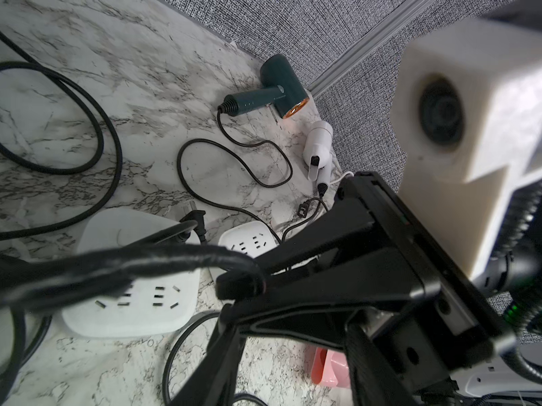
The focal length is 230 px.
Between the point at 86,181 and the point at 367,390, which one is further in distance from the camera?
the point at 86,181

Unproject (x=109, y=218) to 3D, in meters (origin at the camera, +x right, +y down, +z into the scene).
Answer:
(-0.130, 0.012, 0.195)

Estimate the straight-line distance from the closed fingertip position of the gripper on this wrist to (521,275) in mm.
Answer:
134

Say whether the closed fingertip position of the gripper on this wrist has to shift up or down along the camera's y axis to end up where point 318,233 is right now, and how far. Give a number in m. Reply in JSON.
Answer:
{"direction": "up", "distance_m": 0.038}

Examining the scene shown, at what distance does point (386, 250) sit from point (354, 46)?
80.6cm

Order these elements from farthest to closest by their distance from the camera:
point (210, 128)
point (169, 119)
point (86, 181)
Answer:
1. point (210, 128)
2. point (169, 119)
3. point (86, 181)

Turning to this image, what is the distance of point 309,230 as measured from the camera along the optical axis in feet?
0.361

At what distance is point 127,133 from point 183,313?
190mm

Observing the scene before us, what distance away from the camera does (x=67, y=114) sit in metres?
0.229

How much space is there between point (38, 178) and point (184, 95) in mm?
203

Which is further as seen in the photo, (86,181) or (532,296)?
(86,181)

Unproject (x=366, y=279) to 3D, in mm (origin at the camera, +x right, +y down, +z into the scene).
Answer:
(38, 28, 86)

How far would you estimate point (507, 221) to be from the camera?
8.2 centimetres

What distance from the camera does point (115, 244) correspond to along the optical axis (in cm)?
19.1

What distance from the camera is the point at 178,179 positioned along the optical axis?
11.33 inches

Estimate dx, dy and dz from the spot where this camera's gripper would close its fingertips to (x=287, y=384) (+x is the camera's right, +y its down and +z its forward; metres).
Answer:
(0.014, 0.170, 0.198)

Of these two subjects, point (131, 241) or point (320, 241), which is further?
point (131, 241)

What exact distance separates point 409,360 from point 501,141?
9.5 cm

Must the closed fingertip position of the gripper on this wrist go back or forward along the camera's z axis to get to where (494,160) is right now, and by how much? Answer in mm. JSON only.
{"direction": "back", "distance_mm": 41}

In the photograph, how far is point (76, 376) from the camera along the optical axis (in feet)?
0.563

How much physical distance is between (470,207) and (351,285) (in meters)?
0.049

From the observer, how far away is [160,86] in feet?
1.043

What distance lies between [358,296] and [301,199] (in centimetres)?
40.0

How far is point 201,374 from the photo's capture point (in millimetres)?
70

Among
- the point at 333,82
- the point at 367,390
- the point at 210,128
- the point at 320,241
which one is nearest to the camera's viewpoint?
the point at 367,390

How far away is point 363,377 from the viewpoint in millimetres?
69

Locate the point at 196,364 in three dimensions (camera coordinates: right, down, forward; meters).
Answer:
(-0.023, 0.048, 0.073)
